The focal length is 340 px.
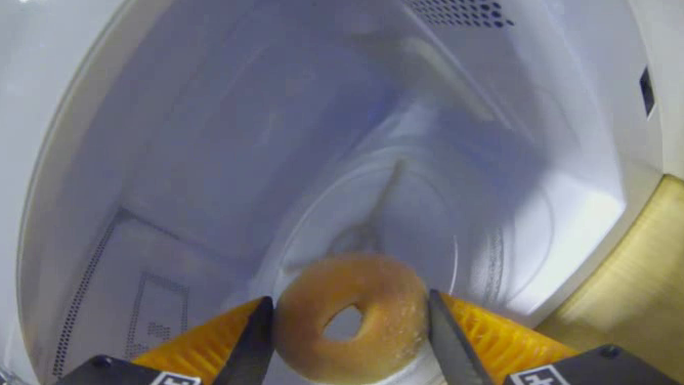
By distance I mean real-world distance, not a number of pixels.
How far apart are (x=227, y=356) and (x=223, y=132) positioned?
220 mm

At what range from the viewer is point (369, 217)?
245mm

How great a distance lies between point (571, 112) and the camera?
3.49 inches

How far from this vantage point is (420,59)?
15.4 centimetres

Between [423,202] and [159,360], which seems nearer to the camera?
[159,360]

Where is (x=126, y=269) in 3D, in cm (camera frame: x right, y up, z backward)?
(-20.0, -8.7, -25.2)

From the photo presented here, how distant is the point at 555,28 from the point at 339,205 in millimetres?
232

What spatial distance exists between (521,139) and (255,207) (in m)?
0.24

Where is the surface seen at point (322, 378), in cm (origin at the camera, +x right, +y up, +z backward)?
(-0.8, -8.3, -10.9)

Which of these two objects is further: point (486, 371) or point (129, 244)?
point (129, 244)

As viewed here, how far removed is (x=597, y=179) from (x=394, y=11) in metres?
0.12

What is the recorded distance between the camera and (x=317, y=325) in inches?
4.63

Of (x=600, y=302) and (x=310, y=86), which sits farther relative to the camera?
(x=310, y=86)

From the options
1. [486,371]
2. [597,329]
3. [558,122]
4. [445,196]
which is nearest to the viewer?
[486,371]

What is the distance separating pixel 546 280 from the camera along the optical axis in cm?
12.7

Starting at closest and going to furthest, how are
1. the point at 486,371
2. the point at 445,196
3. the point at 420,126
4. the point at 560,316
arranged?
the point at 486,371
the point at 560,316
the point at 445,196
the point at 420,126

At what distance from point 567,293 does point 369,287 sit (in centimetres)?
10.7

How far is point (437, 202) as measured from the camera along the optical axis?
0.669 ft

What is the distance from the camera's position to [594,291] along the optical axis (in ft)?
0.45

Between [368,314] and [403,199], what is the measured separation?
12.2cm

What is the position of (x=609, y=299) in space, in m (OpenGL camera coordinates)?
(0.145, -0.073, -0.127)

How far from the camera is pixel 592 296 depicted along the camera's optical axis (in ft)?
0.45

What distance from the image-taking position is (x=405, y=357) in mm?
114
